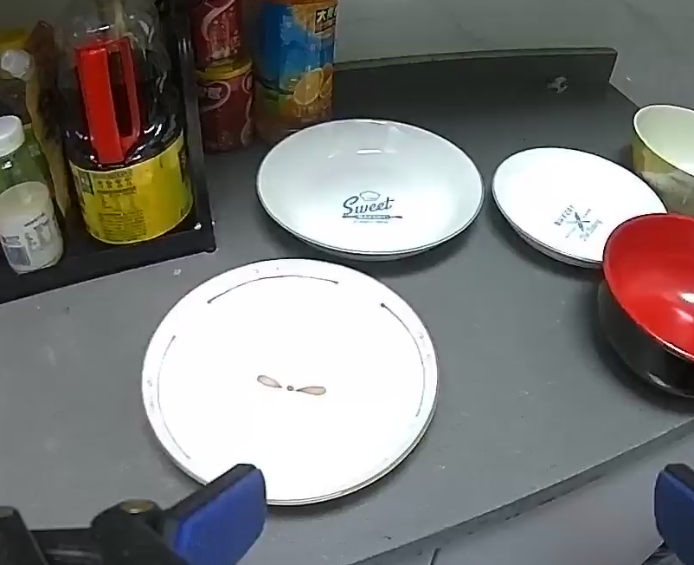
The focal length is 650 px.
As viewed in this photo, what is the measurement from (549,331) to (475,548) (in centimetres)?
18.4

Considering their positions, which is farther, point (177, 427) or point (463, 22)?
point (463, 22)

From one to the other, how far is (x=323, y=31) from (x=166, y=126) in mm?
190

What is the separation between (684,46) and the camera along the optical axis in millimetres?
856

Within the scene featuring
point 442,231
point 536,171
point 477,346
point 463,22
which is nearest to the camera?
point 477,346

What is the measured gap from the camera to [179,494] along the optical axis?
397 millimetres

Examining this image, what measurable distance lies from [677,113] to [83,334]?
25.26 inches

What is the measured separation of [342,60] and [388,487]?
495 millimetres

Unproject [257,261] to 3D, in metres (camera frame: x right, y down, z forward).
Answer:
(-0.077, -0.018, 0.549)

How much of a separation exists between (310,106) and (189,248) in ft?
0.643

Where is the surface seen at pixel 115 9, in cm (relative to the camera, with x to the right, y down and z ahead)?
(-17.3, -19.4, 41.7)

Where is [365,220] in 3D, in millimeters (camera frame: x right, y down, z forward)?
(16, -56, 586)

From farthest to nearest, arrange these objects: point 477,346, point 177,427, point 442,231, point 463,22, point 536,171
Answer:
point 463,22, point 536,171, point 442,231, point 477,346, point 177,427

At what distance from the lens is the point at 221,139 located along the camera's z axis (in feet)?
2.122

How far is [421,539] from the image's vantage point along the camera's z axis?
38.2 cm

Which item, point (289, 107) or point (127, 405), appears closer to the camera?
point (127, 405)

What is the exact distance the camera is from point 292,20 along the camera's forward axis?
1.845 ft

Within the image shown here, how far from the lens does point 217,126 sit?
63.6 centimetres

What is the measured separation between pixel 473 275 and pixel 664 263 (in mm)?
165

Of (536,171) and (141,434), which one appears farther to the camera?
(536,171)

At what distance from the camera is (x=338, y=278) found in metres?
0.492

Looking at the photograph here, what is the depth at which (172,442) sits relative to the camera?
0.394m

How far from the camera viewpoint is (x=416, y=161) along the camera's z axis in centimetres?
62.2
